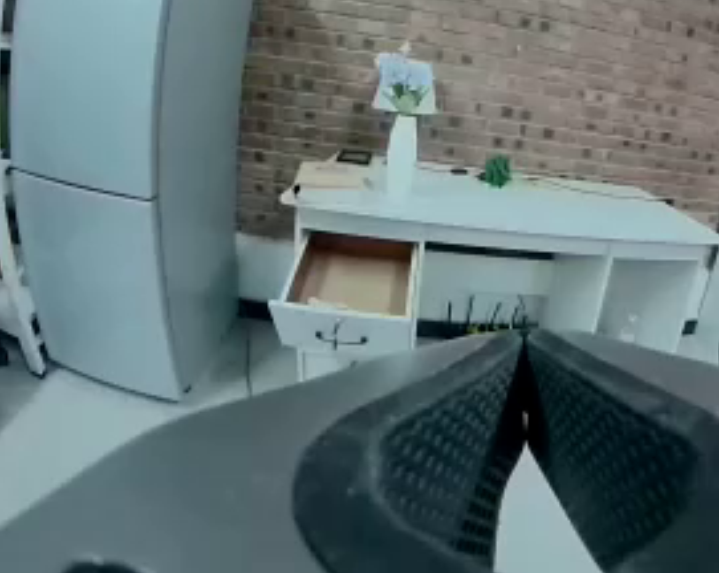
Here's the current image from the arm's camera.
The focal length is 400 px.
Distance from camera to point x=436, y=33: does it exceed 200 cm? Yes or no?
no
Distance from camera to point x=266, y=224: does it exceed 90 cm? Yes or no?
yes
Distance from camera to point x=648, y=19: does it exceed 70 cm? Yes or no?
yes
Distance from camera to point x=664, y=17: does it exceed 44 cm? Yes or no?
yes
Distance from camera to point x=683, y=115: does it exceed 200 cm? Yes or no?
no
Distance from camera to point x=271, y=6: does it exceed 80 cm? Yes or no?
yes
